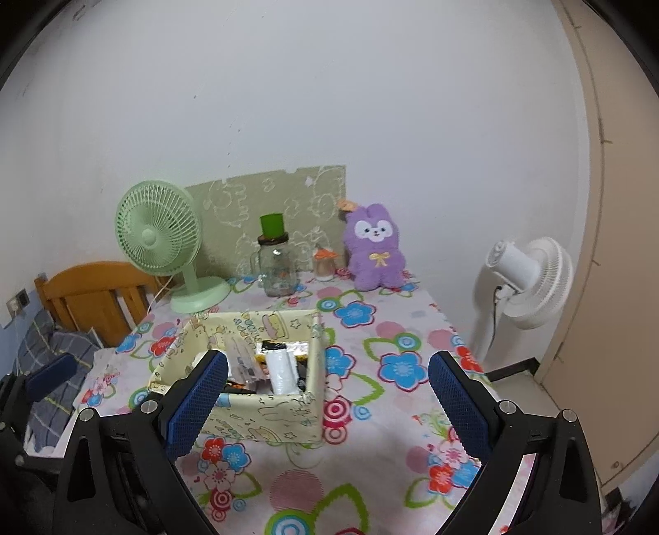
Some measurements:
1. What depth would a depth sensor at the camera report for the yellow patterned fabric basket at <247, 424>? (Use "skip" if it's out of view.)
The depth is 0.234 metres.
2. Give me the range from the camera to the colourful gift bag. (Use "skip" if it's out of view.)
skip
3. Q: distance between point <139, 183> and point <246, 149>?
Best guess: 0.293 metres.
4. Give the pixel coordinates of a green lid. (Use "skip" if it's out of view.)
<272, 226>
